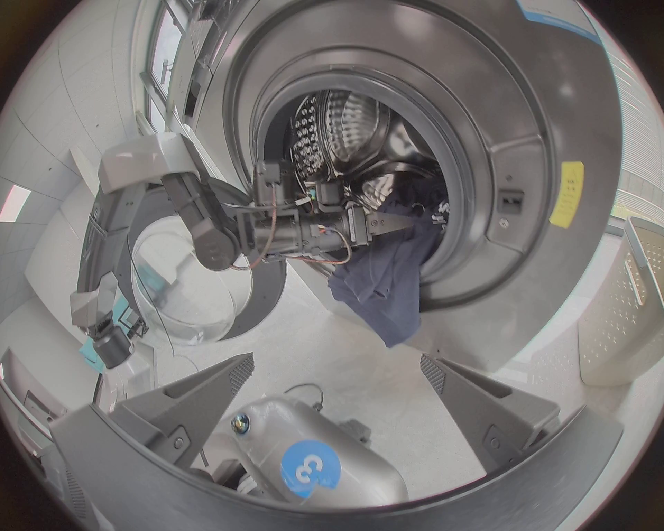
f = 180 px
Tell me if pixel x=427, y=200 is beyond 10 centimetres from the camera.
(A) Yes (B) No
A
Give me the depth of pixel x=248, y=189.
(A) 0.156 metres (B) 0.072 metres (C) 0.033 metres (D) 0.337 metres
D
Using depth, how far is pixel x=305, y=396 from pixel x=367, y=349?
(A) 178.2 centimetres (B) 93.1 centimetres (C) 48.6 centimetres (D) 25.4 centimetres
D
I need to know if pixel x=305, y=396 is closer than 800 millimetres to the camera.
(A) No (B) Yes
B
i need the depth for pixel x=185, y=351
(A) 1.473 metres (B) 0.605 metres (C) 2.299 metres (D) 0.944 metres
D
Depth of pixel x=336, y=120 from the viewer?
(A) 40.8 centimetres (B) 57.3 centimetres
A
